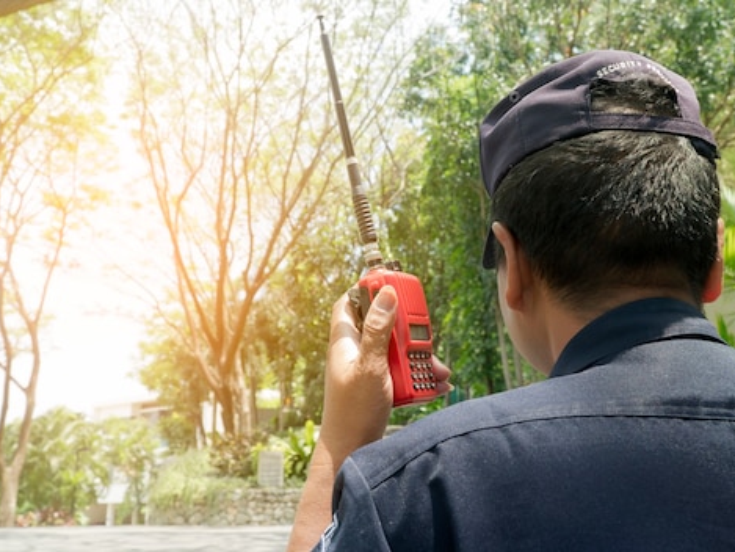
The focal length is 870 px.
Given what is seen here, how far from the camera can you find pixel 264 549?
7847mm

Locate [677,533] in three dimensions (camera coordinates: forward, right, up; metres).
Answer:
(0.70, 0.25, -0.21)

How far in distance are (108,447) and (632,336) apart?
125ft

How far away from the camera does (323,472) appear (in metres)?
0.89

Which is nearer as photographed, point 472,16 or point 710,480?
point 710,480

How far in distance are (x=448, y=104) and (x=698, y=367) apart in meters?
14.9

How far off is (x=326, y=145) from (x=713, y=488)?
1501 cm

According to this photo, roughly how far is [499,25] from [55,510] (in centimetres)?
2845

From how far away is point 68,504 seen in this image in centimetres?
3600

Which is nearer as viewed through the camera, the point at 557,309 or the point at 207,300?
the point at 557,309

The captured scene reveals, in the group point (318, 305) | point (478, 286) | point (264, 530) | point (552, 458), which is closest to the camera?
point (552, 458)

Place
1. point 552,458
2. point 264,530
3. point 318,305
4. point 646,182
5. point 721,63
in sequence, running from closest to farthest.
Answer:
point 552,458, point 646,182, point 264,530, point 721,63, point 318,305

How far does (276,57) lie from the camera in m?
14.5

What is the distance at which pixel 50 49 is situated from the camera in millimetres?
14783

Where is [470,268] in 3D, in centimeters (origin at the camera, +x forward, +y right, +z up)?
(1600, 190, 13)

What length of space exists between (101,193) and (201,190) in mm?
3086

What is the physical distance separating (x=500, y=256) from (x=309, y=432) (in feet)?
48.9

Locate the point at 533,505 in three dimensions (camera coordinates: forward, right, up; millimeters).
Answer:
(700, 133, -185)

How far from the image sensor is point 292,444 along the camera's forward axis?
15.2m

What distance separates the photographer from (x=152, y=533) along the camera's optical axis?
999 centimetres

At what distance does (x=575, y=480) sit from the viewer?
0.71 meters

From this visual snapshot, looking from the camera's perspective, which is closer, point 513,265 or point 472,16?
point 513,265

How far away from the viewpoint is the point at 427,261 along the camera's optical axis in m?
20.4
